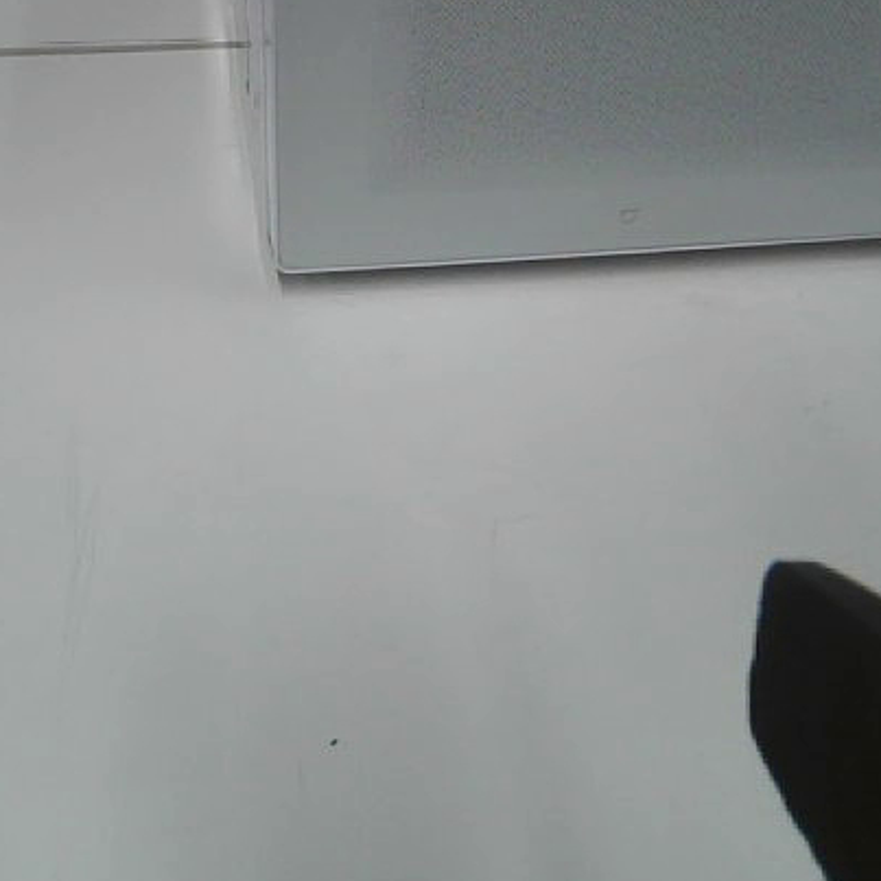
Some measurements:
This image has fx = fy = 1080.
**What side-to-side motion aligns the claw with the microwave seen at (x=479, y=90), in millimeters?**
Maybe 67 mm right.

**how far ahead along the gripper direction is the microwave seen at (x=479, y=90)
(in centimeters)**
Something like 36.3 cm.

